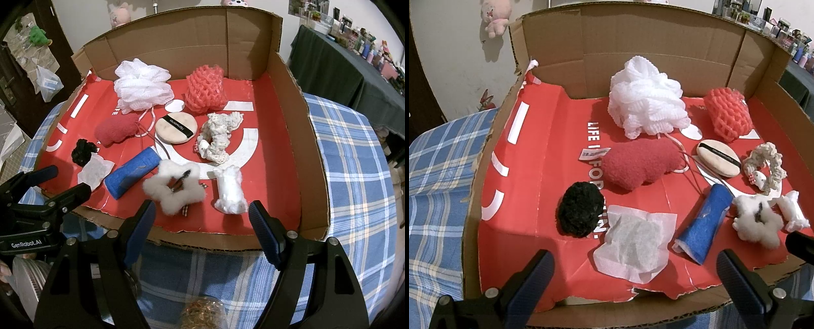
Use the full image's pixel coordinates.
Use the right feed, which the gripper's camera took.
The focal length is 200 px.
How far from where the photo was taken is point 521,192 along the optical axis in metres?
0.154

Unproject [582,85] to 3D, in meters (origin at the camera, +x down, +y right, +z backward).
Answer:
(-0.108, -0.041, -0.258)

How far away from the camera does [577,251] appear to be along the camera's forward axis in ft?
0.476

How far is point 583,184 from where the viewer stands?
0.484 ft

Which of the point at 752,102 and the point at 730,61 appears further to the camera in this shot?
the point at 752,102

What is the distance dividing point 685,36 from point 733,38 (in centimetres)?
7.1

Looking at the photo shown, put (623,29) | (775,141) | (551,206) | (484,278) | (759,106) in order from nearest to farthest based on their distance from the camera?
(484,278) → (551,206) → (623,29) → (775,141) → (759,106)

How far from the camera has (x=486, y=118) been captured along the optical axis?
266 millimetres

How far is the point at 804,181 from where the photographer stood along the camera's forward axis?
0.169m

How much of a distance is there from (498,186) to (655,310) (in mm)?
146

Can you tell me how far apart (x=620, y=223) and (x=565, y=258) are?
5.1cm

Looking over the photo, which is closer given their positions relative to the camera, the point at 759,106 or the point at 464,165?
the point at 464,165

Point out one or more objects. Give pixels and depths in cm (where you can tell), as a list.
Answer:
- coral net sponge [729,115]
- white mesh pouf [648,99]
- black pom [579,209]: 13.7 cm
- blue foam roll [706,222]: 13.9 cm
- shallow cardboard box [667,313]: 8.9 cm
- powder puff [719,162]: 18.4 cm

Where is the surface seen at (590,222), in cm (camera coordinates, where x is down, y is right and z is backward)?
(4.1, -1.5, -13.7)

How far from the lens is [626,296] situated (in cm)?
10.9

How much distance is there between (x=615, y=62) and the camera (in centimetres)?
23.5

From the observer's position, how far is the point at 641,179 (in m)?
0.167

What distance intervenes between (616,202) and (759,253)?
144mm
